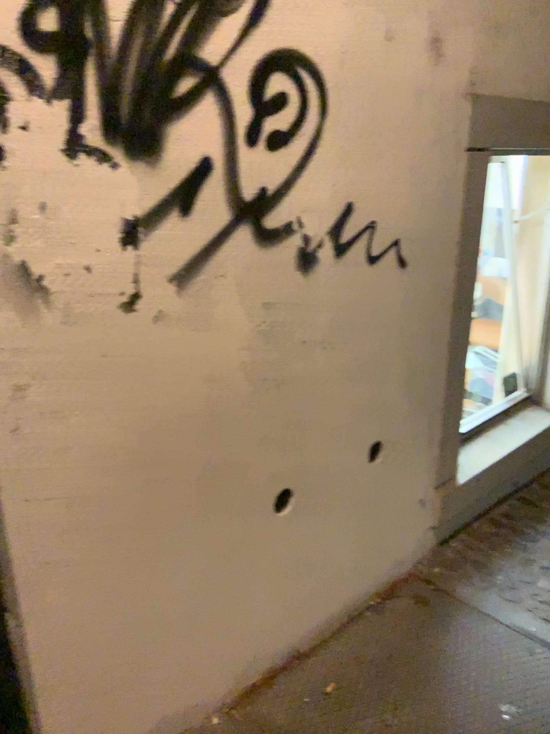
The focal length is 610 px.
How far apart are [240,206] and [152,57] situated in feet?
1.08

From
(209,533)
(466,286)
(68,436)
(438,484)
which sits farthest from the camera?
(438,484)

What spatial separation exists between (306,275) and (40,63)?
0.74 meters

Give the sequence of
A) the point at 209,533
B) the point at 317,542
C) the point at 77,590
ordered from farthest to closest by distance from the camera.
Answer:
the point at 317,542
the point at 209,533
the point at 77,590

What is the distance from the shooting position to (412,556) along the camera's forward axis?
2.20 metres

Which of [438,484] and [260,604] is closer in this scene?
[260,604]

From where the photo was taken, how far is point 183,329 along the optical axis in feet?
4.06

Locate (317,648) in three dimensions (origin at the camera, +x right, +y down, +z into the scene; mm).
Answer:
(127, 834, 1766)

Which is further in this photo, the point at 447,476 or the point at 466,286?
the point at 447,476

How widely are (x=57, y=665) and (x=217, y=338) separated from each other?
0.72m

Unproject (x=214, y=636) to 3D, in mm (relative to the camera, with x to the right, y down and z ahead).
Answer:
(-146, 688, 1518)

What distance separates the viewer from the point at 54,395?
3.48ft

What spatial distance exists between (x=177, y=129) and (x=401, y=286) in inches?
34.6

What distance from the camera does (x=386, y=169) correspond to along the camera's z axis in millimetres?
1599

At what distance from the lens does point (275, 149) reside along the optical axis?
4.29 ft

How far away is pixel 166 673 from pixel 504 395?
6.71 feet

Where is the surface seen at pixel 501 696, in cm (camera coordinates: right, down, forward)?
(61, 90, 163)

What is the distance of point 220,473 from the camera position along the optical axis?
1.41 metres

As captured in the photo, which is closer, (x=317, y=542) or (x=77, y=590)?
(x=77, y=590)

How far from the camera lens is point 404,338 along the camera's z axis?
6.09 ft

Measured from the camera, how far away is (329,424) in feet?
5.50

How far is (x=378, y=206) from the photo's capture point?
161 cm

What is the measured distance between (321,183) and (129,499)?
0.82 m
